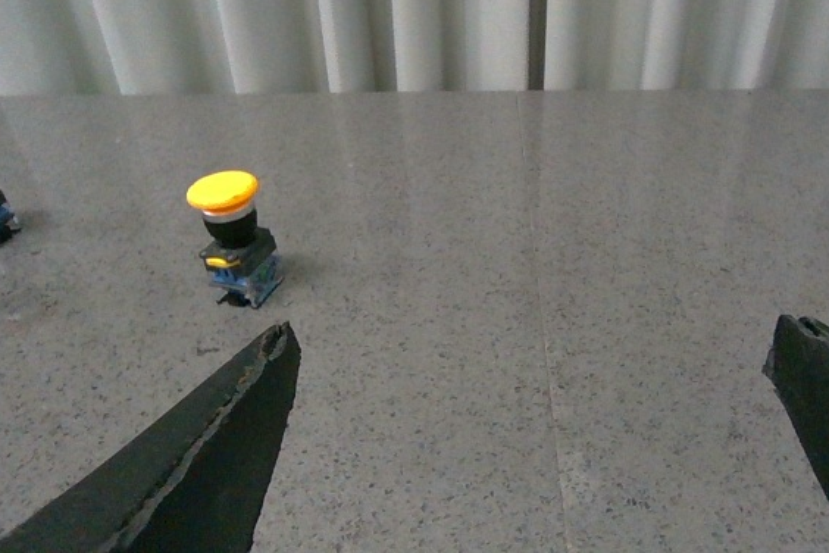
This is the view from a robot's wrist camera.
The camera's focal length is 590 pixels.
For my lab report, what is the width of the yellow cap?
Options: 0.038 meters | 0.054 meters | 0.026 meters
0.038 meters
How far into the scene is the yellow cap, counting from the camera?
Options: 0.610 meters | 0.327 meters
0.327 meters
